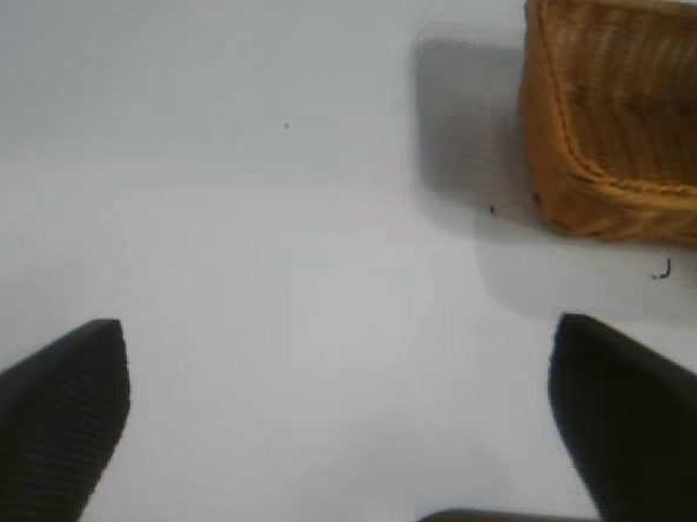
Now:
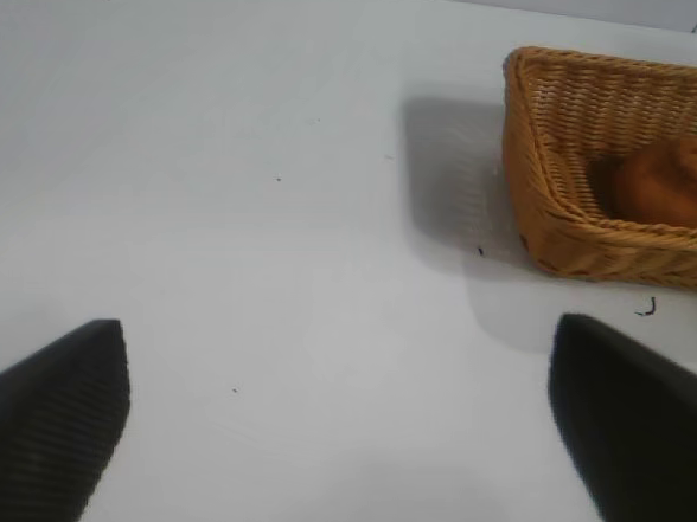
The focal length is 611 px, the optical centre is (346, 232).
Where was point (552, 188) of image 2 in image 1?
[572, 146]
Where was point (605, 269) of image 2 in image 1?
[621, 230]
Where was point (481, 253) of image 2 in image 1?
[492, 212]
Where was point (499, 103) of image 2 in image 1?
[517, 48]
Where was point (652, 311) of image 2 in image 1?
[667, 274]
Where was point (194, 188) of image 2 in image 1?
[192, 139]
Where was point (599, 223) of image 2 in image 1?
[619, 184]
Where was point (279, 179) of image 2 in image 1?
[281, 129]
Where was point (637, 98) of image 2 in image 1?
[665, 43]
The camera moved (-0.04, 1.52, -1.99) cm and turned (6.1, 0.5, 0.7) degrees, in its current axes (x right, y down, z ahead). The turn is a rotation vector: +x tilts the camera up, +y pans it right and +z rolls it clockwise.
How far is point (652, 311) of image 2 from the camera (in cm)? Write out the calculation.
Match in image 1: (667, 274)
Lens distortion: small
With the camera's turn undone = (667, 274) rotated by (-6.1, -0.5, -0.7) degrees = (665, 336)
Shift in y = 336 − 311 = 25 px
Pixels from centre = 336 − 232 = 104 px
Depth = (focal length × move down − pixels from centre × move ahead) / shift = (611 × 1.52 − 104 × (-1.99)) / 25 = (928.72 − (-206.96)) / 25 = 1135.68 / 25 = 45.4 cm
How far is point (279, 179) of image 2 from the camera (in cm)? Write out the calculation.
Match in image 1: (281, 129)
Lens distortion: small
With the camera's turn undone = (281, 129) rotated by (-6.1, -0.5, -0.7) degrees = (276, 196)
Shift in y = 196 − 179 = 17 px
Pixels from centre = 196 − 232 = -36 px
Depth = (focal length × move down − pixels from centre × move ahead) / shift = (611 × 1.52 − (-36) × (-1.99)) / 17 = (928.72 − 71.64) / 17 = 857.08 / 17 = 50.4 cm
